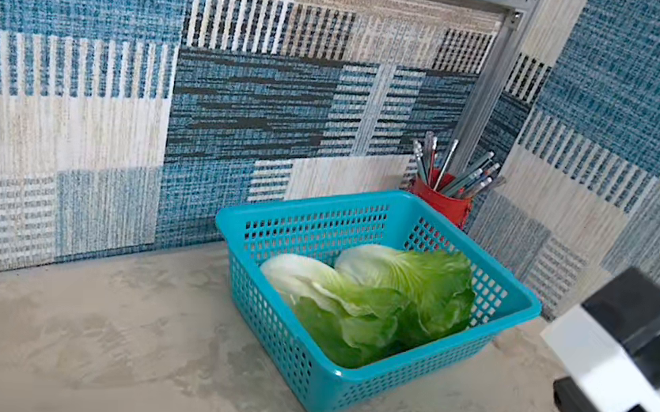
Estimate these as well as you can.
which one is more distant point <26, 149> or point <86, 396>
Point <26, 149>
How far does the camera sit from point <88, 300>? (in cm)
Approx. 57.5 centimetres
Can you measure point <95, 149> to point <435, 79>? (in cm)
Approx. 53.1 centimetres
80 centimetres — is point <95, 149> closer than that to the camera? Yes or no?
Yes
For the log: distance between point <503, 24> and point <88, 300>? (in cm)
Approx. 72.7 centimetres
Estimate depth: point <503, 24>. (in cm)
Approx. 89.1 centimetres
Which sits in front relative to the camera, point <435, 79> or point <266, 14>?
Point <266, 14>
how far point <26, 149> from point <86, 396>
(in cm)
Approx. 25.5 centimetres
